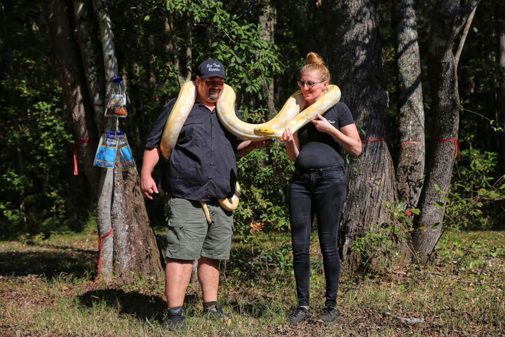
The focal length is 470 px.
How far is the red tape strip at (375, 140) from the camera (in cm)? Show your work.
Edge pixels: (361, 141), (386, 139)
Physical size ≈ 33.2 cm
Size in the image = sqrt((386 - 361)^2 + (141 - 139)^2) = 25 px
Distance from the camera = focal length * physical size / size in the image = 470 * 33.2 / 25 = 624.2 cm
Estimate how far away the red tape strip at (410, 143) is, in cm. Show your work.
Edge pixels: (400, 144), (423, 144)
Physical size ≈ 32.9 cm
Size in the image = 423 - 400 = 23 px
Distance from the camera = focal length * physical size / size in the image = 470 * 32.9 / 23 = 672.3 cm
